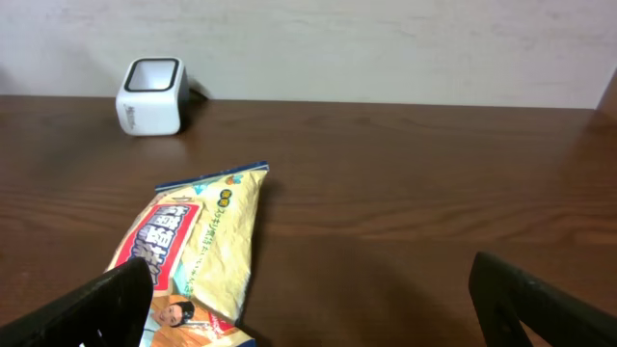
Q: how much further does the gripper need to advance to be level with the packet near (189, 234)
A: 0.131 meters
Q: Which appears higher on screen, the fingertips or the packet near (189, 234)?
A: the packet near (189, 234)
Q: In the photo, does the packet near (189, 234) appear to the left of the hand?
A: yep
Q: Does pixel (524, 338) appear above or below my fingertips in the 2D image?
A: below
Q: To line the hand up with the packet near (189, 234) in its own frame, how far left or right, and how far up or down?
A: 0.093 meters left, 0.076 meters down
